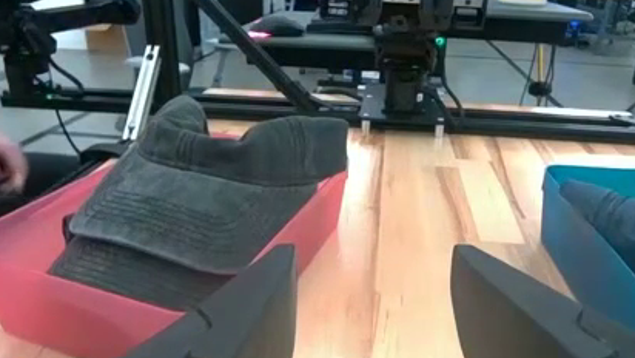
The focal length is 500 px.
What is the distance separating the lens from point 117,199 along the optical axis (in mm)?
323

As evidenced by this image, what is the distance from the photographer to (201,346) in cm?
6.2

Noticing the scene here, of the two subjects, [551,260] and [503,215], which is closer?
[551,260]

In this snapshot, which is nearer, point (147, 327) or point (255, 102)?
point (147, 327)

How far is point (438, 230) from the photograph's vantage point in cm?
47.1

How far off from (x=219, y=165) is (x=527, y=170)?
415 mm

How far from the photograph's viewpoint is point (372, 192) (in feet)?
1.80

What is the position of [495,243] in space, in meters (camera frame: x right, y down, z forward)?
(0.163, 0.059, 0.452)

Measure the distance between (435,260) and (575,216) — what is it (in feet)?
0.39

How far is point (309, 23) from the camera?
1.25 meters

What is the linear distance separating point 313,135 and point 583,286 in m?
0.23

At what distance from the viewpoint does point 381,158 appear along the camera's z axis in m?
0.64

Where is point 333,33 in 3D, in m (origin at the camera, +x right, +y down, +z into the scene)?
(0.037, -0.330, 1.128)

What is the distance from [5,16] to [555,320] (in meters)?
0.88

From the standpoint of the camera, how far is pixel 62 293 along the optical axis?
28.6 centimetres

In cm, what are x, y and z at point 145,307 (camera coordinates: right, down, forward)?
(-9.1, 6.8, 26.5)

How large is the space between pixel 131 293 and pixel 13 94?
27.46 inches

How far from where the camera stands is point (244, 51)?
749 millimetres

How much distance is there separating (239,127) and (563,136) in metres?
0.48

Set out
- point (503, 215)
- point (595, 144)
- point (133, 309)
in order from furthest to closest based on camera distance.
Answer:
point (595, 144) → point (503, 215) → point (133, 309)

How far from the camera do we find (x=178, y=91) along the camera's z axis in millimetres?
790

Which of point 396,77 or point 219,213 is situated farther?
point 396,77

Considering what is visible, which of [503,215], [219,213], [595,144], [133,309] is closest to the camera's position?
[133,309]
